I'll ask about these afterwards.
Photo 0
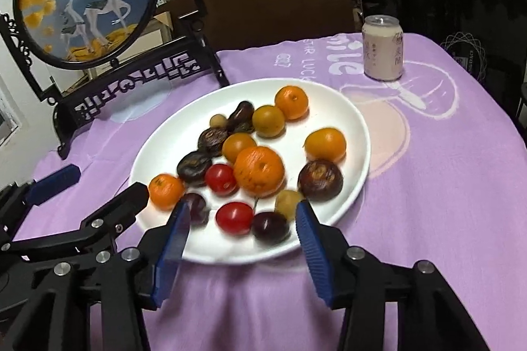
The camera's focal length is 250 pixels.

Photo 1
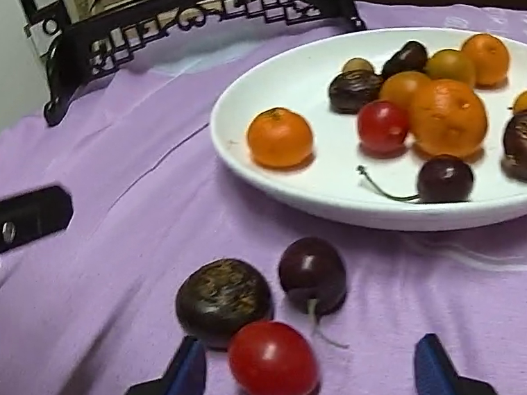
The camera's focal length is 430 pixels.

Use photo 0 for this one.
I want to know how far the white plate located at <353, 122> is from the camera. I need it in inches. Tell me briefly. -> Roughly 9.3 inches.
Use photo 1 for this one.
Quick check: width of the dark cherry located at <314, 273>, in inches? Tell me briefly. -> About 1.0 inches.
